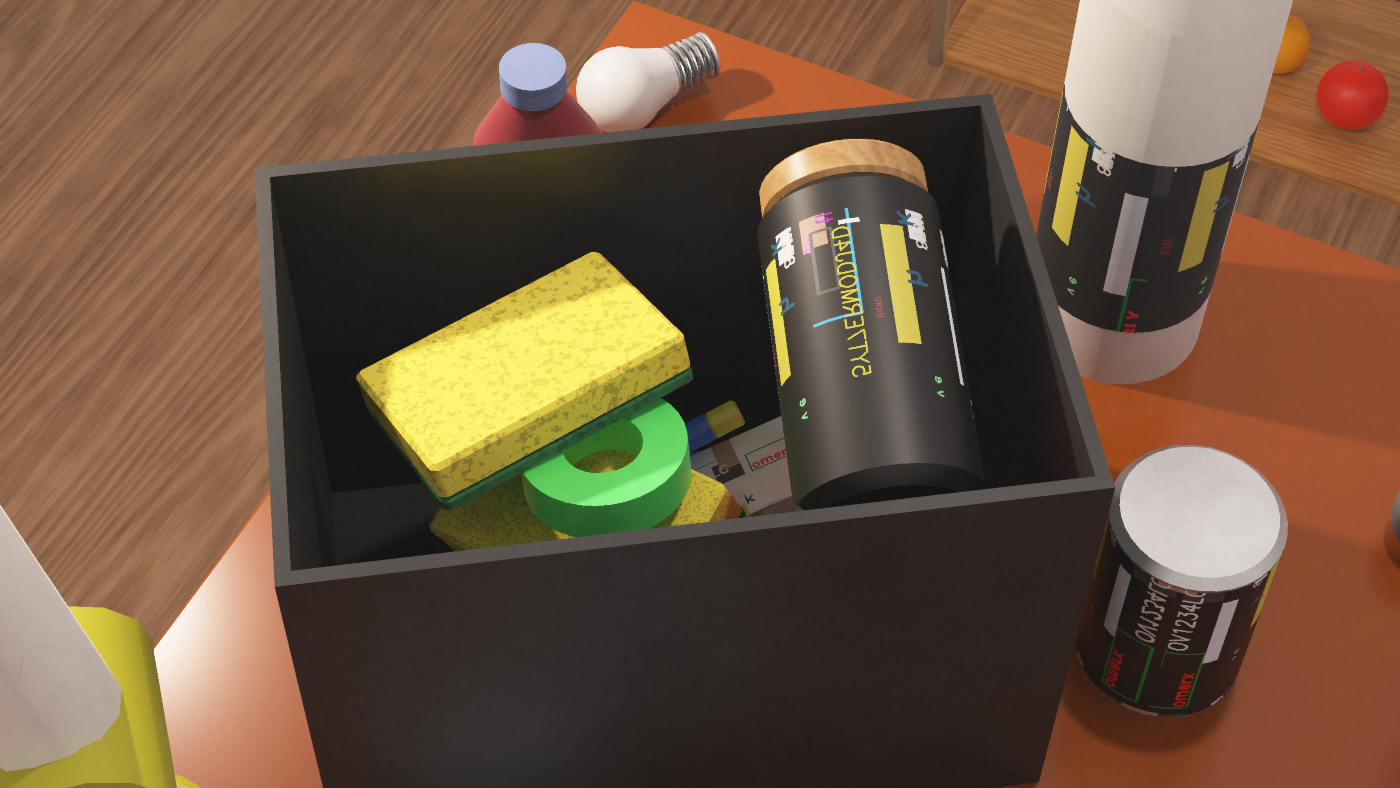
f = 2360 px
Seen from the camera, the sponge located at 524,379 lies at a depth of 921 mm.
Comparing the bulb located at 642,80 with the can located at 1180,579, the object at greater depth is the bulb.
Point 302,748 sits 1028 mm from the camera.
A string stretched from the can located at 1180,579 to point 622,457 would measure 232 mm.
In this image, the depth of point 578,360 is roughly 923 mm.
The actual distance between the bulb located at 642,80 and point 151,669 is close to 463 mm.
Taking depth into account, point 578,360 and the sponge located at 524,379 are 22 mm apart.
